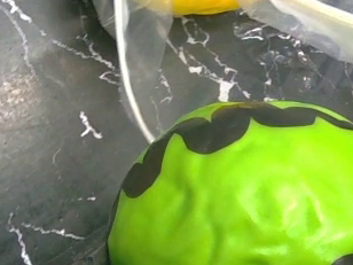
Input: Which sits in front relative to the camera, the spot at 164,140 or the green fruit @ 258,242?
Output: the green fruit @ 258,242
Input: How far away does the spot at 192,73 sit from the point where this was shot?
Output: 289 mm
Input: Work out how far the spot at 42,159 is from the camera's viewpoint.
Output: 253 mm
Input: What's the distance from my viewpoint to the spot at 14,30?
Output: 260 mm
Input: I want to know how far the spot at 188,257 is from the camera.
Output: 100 mm
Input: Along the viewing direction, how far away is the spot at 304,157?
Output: 104 mm
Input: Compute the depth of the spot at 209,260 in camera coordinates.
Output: 98 mm
